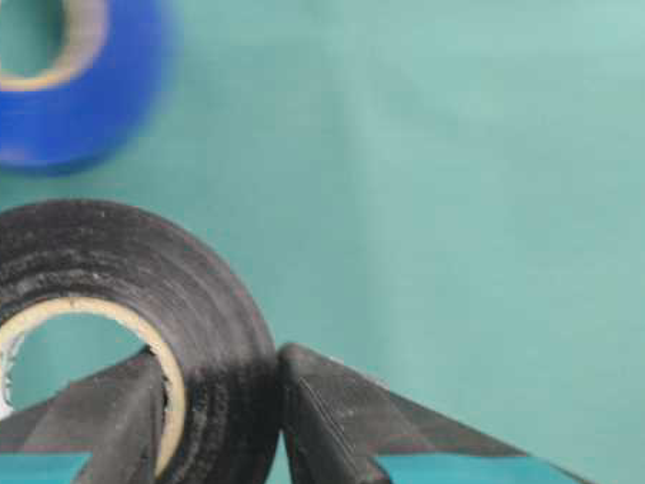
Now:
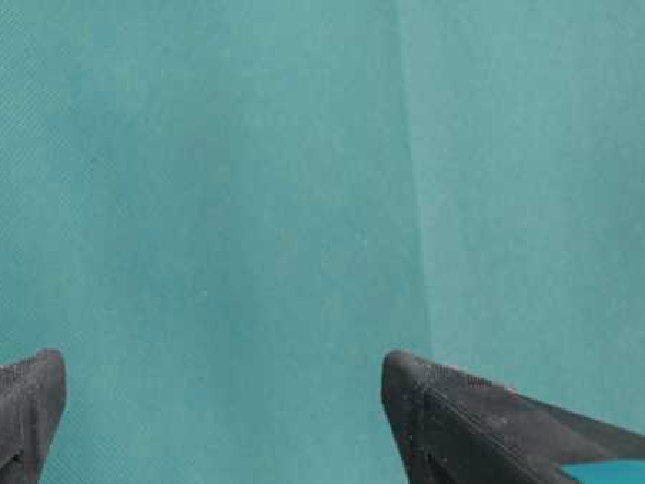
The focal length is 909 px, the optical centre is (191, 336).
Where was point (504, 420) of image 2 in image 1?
on the gripper
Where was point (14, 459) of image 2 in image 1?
on the gripper
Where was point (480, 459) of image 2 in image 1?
on the gripper
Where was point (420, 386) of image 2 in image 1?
on the gripper
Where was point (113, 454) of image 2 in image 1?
out of view
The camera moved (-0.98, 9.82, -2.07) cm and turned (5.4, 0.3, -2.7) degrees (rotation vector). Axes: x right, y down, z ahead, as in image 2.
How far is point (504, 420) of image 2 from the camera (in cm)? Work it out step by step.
Same point in image 1: it moves with the camera, so can't triangulate
Estimated depth ≈ 11.7 cm
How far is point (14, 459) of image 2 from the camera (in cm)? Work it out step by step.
Same point in image 1: it moves with the camera, so can't triangulate
Estimated depth ≈ 14.5 cm
